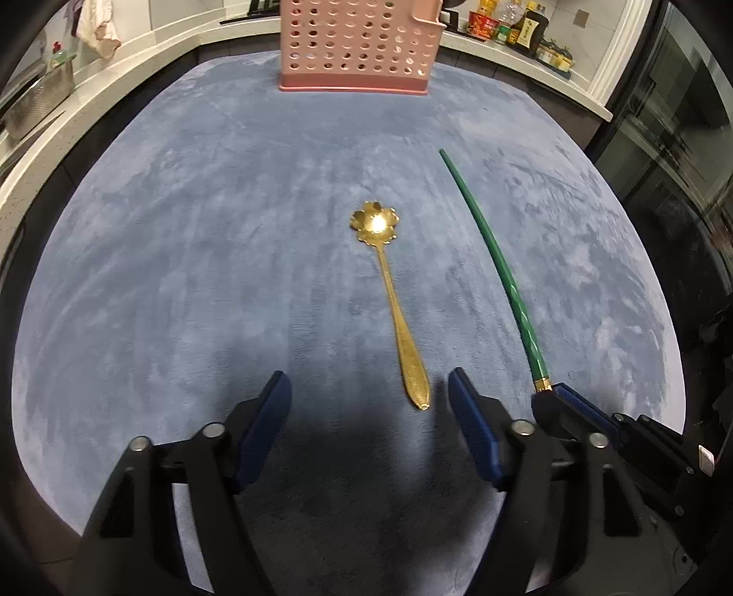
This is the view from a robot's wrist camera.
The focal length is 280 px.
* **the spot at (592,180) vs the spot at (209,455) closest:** The spot at (209,455).
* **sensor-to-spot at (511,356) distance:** 0.143 m.
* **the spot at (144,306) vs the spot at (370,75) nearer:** The spot at (144,306).
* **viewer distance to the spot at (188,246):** 0.148 m.
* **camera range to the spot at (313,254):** 0.156 m.
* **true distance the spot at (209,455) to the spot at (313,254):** 0.119 m.
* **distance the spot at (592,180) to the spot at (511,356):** 0.333 m.
